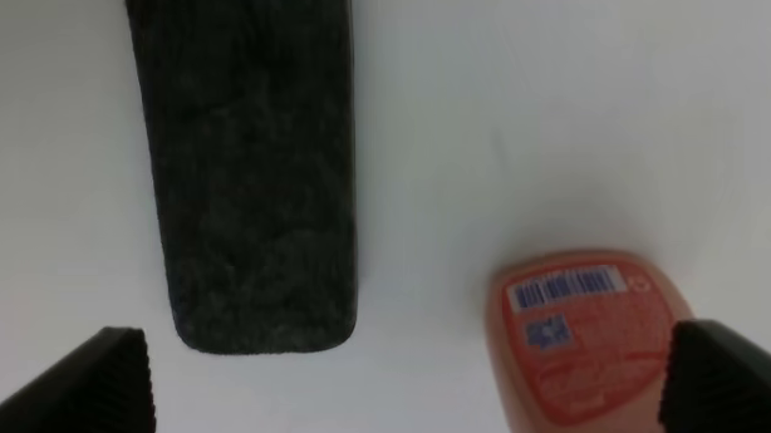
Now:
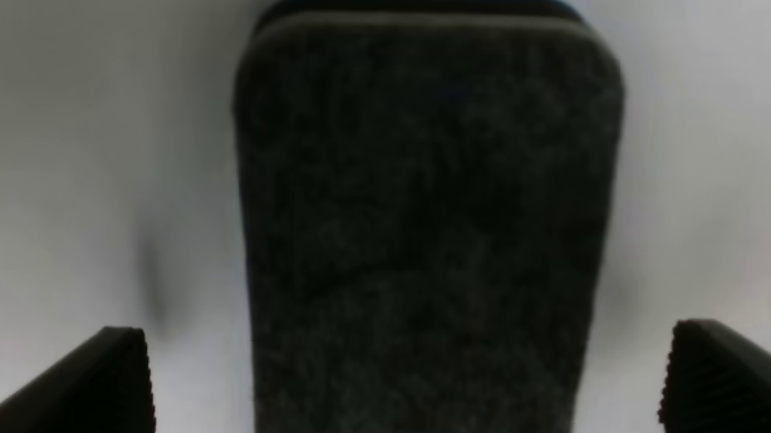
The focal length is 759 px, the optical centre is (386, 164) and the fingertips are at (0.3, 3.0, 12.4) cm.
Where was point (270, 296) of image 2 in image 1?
[157, 119]
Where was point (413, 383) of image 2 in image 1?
[251, 179]
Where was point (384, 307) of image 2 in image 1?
[227, 128]
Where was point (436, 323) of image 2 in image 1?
[259, 137]
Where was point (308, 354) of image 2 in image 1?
[183, 159]
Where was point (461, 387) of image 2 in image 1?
[279, 182]
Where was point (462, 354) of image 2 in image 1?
[277, 158]
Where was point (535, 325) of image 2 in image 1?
[318, 138]
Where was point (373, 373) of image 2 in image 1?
[226, 173]
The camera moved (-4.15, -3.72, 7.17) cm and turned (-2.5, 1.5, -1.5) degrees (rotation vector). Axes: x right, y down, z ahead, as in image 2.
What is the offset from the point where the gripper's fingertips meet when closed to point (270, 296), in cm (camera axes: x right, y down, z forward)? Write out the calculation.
In image 1: (157, 119)
Lens distortion: small
Corrected for the turn = (157, 119) rotated by (2.5, -1.5, 1.5) degrees = (136, 79)
Parallax in y = 79 - 296 = -217 px
Pixels from centre = 79 - 164 = -85 px
Depth = (focal length × move down - pixels from centre × move ahead) / parallax = (759 × (-3.72) - (-85) × 7.17) / (-217) = (-2823.48 - (-609.45)) / (-217) = -2214.03 / (-217) = 10.2 cm
Right of the camera = (x - centre x) × depth / focal length = (270 - 386) × 10.2 / 759 = -1.6 cm
Down from the camera = (y - centre y) × depth / focal length = (296 - 164) × 10.2 / 759 = 1.8 cm
From the fingertips = (right, down, depth) - fingertips = (-1.6, 1.8, 10.2) - (0.3, 3.0, 12.4) = (-1.9, -1.2, -2.2) cm
If I closed now, would that point be between the fingertips? no
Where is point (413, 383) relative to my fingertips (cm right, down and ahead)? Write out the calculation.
In image 1: (251, 179)
Lens distortion: small
Corrected for the turn = (251, 179) rotated by (2.5, -1.5, 1.5) degrees = (230, 142)
Parallax in y = 142 - 383 = -241 px
Pixels from centre = 142 - 164 = -22 px
Depth = (focal length × move down - pixels from centre × move ahead) / parallax = (759 × (-3.72) - (-22) × 7.17) / (-241) = (-2823.48 - (-157.74)) / (-241) = -2665.74 / (-241) = 11.1 cm
Right of the camera = (x - centre x) × depth / focal length = (413 - 386) × 11.1 / 759 = 0.4 cm
Down from the camera = (y - centre y) × depth / focal length = (383 - 164) × 11.1 / 759 = 3.2 cm
From the fingertips = (right, down, depth) - fingertips = (0.4, 3.2, 11.1) - (0.3, 3.0, 12.4) = (0.1, 0.2, -1.3) cm
If I closed now, would that point be between the fingertips? yes
